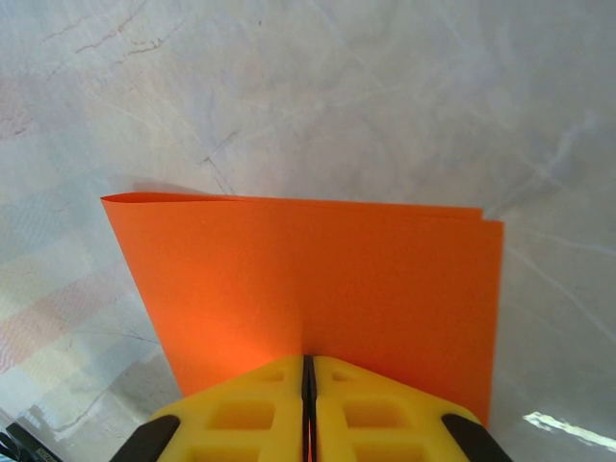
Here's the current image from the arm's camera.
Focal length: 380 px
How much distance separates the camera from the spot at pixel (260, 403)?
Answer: 69 mm.
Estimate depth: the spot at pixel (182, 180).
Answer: 87 mm.
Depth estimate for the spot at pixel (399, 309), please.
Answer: 71 mm.
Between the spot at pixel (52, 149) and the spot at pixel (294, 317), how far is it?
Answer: 89 mm.
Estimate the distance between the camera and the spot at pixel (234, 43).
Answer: 64 mm.
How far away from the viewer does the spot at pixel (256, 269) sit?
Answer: 85 mm.
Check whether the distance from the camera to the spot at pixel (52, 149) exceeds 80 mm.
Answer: Yep.
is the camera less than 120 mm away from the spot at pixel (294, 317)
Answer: Yep.
